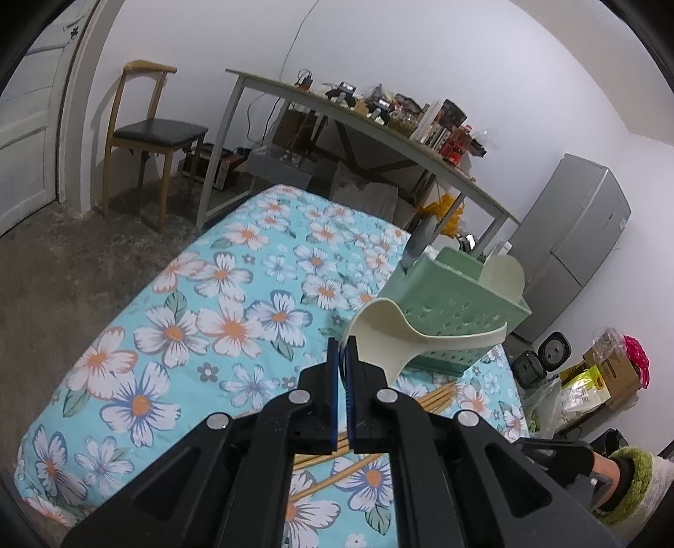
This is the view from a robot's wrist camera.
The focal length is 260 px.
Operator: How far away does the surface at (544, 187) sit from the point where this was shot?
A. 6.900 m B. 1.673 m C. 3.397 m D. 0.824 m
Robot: B.
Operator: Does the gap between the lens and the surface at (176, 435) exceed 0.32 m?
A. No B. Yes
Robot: A.
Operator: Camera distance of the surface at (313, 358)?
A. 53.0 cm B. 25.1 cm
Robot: B.
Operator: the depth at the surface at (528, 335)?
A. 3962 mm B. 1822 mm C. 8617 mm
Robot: B.
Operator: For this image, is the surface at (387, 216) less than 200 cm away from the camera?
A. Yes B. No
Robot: A.
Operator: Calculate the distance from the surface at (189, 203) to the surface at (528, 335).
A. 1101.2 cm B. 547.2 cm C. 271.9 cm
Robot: C.
